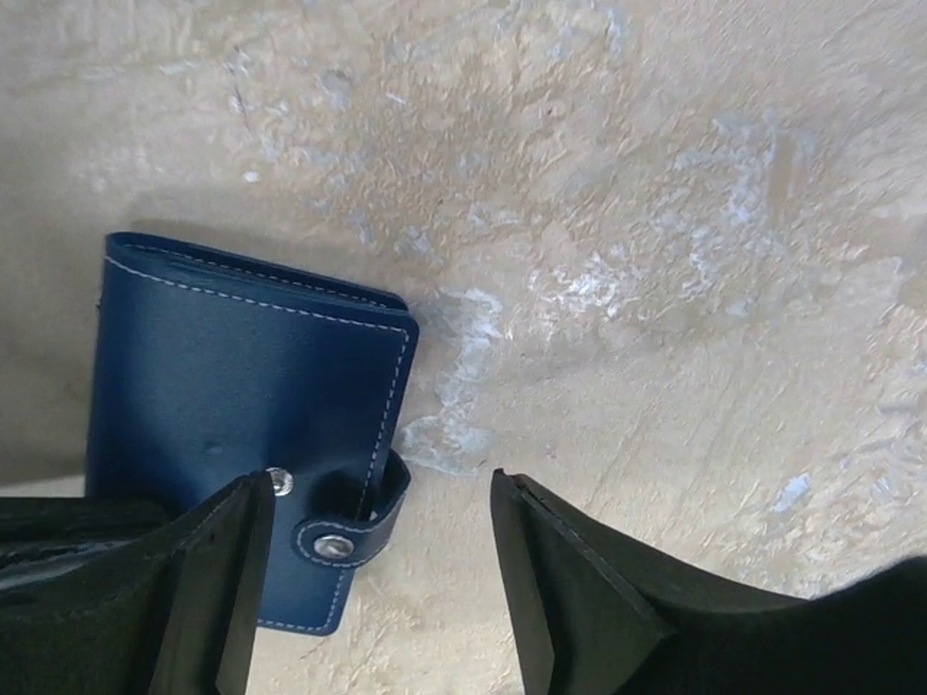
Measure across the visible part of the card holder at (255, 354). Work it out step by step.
Physical size: about 8.4 cm
Edges: (92, 407), (407, 470)
Size in pixels = sqrt((407 - 92)^2 + (470 - 407)^2) = 321 px
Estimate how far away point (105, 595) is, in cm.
7.6
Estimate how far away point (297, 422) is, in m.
0.153
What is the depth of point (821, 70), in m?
0.146
